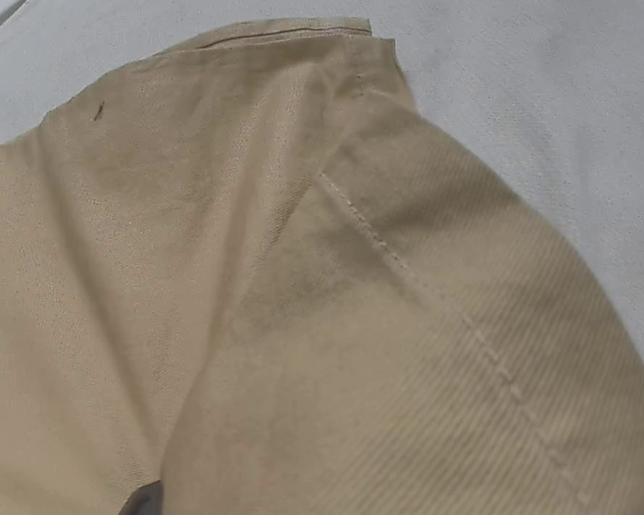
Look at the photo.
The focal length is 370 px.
What depth does the camera see the spot at (x=286, y=45) at, in cm? Reply in plain English.

Estimated at 15.3 cm.

How much distance lies between the spot at (x=264, y=179) and the spot at (x=9, y=332), point to point, in cm? Reply in plain English.

I get 12.0 cm.

The spot at (x=9, y=332) — depth, in cm? Reply in plain English.

It's about 11.5 cm away.

Please tell me whether the spot at (x=71, y=199) or the spot at (x=161, y=305) is farther from the camera. Reply in plain English.

The spot at (x=71, y=199) lies farther out.

In the actual world, the spot at (x=254, y=108) is how far from the spot at (x=71, y=199), in cm? Reply in plain English.

The distance is about 9.2 cm.

